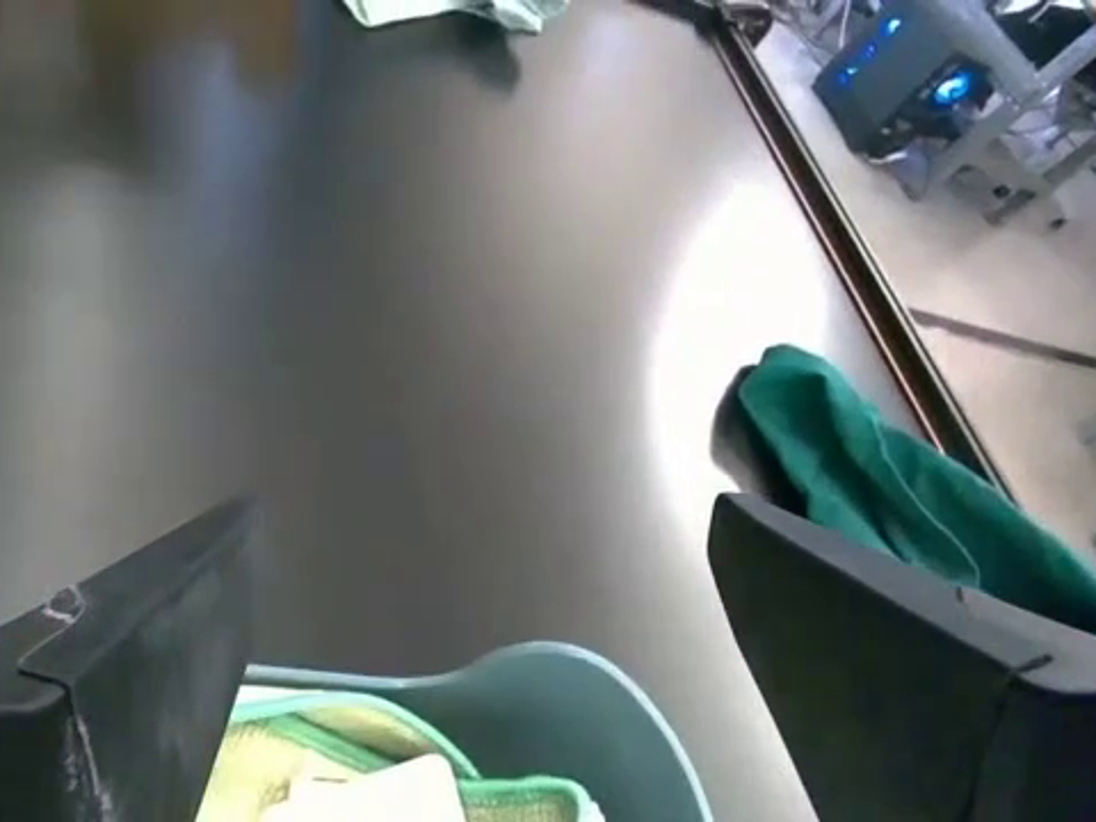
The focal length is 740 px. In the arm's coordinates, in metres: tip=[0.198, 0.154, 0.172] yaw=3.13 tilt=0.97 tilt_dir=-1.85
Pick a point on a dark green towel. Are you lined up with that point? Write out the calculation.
Dark green towel: at (884, 489)
Where the gripper would land if it went straight down: (322, 692)
Gap right in the picture: about 0.341 m
Gap up in the picture: about 0.153 m
Picture right, in the arm's axes = (cos(yaw), sin(yaw)) = (cos(3.13), sin(3.13)) = (-1.000, 0.012)
Picture up, in the arm's axes = (-sin(yaw), cos(yaw)) = (-0.012, -1.000)
Move = gap right * picture right + gap up * picture up = 0.341 * (-1.000, 0.012) + 0.153 * (-0.012, -1.000) = (-0.343, -0.149) m
New position = tip + move = (0.198, 0.154) + (-0.343, -0.149) = (-0.145, 0.005) m
Length of the move = sqrt((-0.343)^2 + (-0.149)^2) = 0.374 m
Lined up (within 0.02 m)? 0.374 >= 0.02, so no
